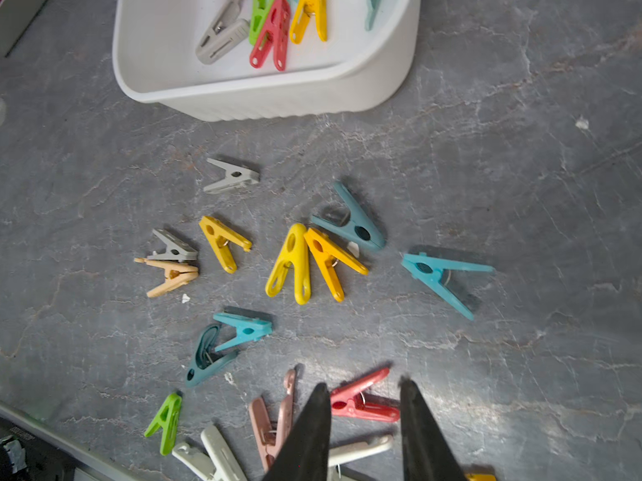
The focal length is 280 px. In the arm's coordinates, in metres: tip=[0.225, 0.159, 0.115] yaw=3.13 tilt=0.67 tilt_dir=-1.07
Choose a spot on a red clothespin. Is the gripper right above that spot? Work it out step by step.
Red clothespin: at (359, 404)
Spot straight below the gripper: (416, 337)
Error right in the image ≈ -0.039 m
Error up in the image ≈ -0.045 m
Image right, in the arm's axes = (cos(yaw), sin(yaw)) = (cos(3.13), sin(3.13)) = (-1.000, 0.012)
Image up, in the arm's axes = (-sin(yaw), cos(yaw)) = (-0.012, -1.000)
Move = error right · image right + error up · image up = -0.039 · (-1.000, 0.012) + (-0.045) · (-0.012, -1.000) = (0.040, 0.045) m
Goal = tip + move = (0.225, 0.159) + (0.040, 0.045) = (0.265, 0.204) m
Length of the move = √(0.040² + 0.045²) = 0.060 m
Lined up (within 0.02 m)? 0.060 ≥ 0.02, so no
